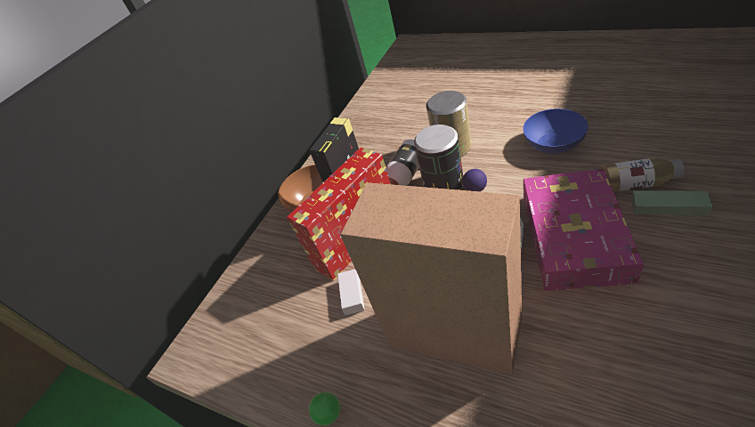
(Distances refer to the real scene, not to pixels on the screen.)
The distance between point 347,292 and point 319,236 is 9.8 centimetres.
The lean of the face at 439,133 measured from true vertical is 90°.
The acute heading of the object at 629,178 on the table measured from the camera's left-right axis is 2°.
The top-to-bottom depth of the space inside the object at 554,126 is 3.6 centimetres.
